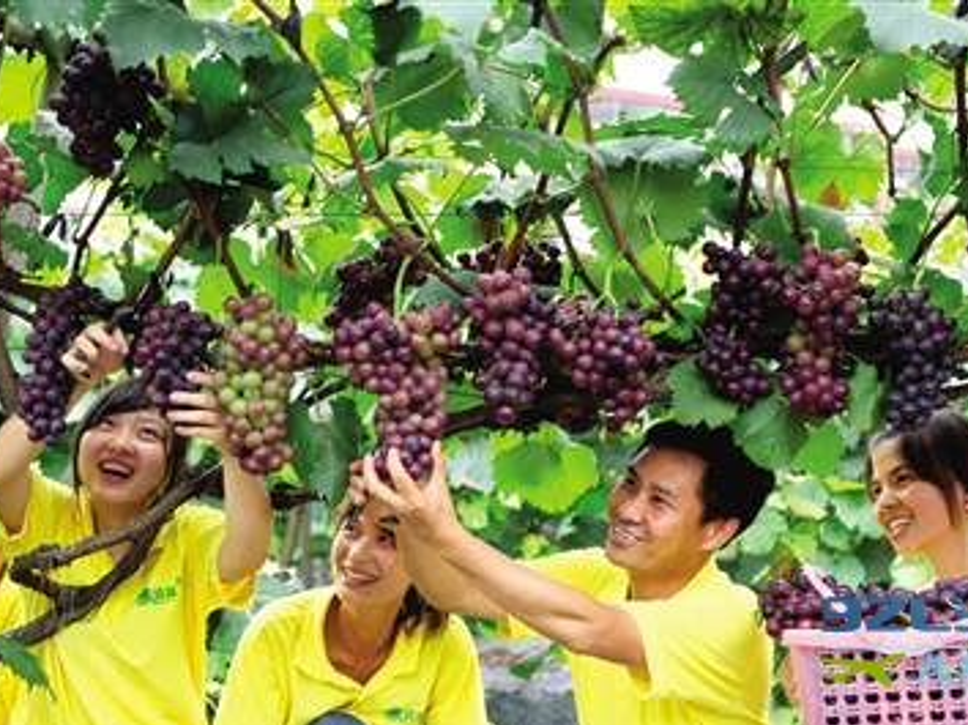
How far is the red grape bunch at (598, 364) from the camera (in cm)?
202.0
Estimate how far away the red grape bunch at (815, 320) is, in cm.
203.7
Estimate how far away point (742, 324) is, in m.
2.082
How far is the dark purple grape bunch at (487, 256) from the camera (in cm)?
233.4
